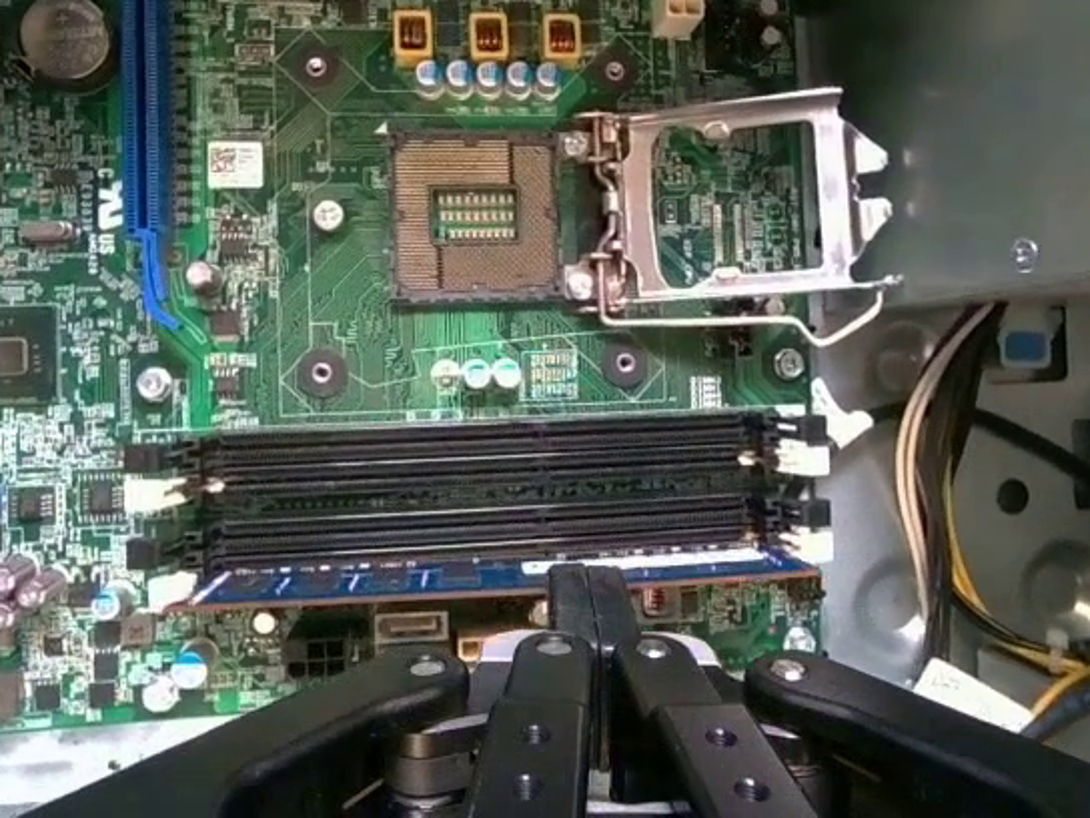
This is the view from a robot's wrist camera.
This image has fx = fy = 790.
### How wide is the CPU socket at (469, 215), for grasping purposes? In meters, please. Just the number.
0.040

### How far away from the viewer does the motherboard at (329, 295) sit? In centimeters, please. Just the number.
19.3

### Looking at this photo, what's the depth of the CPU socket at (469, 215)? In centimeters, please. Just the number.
19.6

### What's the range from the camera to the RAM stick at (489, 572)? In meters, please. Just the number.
0.183

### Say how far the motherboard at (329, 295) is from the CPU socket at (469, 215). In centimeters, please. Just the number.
4.0

